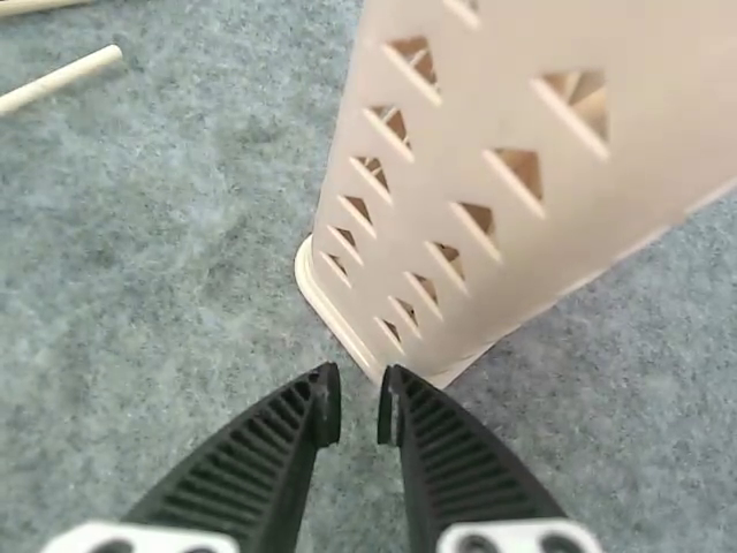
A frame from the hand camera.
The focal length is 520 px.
Taking 30 cm as the threshold, is the surface at (x=724, y=499) beyond it from the camera? Reply YES or NO.
NO
Compute the depth of the surface at (x=378, y=479) in camera coordinates.
Approx. 15.2 cm
Give the depth of the surface at (x=166, y=191) relative to the camera.
Approx. 17.3 cm
Which is more close to camera, the surface at (x=646, y=408) or the surface at (x=507, y=86)?
The surface at (x=507, y=86)
Given 8 cm, is the surface at (x=460, y=421) nearer the camera than that? Reply YES or NO.
NO
Tell me the distance from the viewpoint to the surface at (x=477, y=360).
Approx. 17.5 cm
How far does the surface at (x=460, y=421) sit from the surface at (x=724, y=499)?
Approx. 13.2 cm
